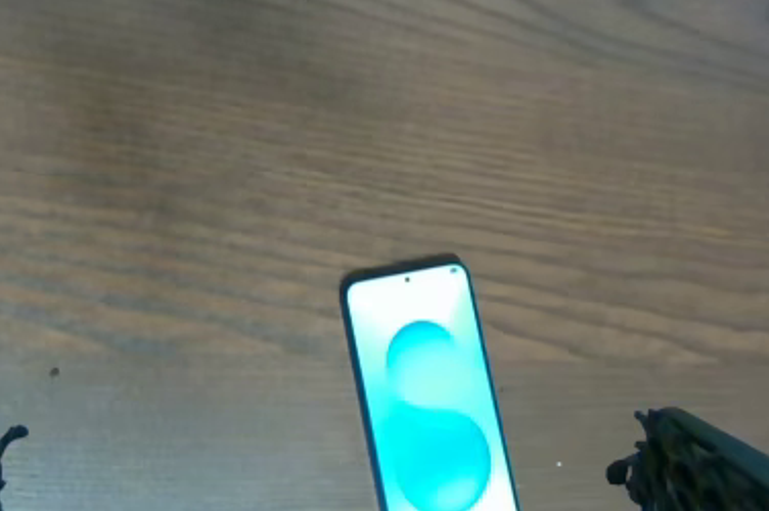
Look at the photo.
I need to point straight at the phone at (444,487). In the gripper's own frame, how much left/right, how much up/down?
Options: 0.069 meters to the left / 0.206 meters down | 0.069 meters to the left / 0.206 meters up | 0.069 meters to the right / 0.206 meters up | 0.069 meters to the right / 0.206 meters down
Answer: 0.069 meters to the right / 0.206 meters down
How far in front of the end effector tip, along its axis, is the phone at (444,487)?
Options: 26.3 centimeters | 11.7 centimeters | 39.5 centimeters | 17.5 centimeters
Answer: 17.5 centimeters
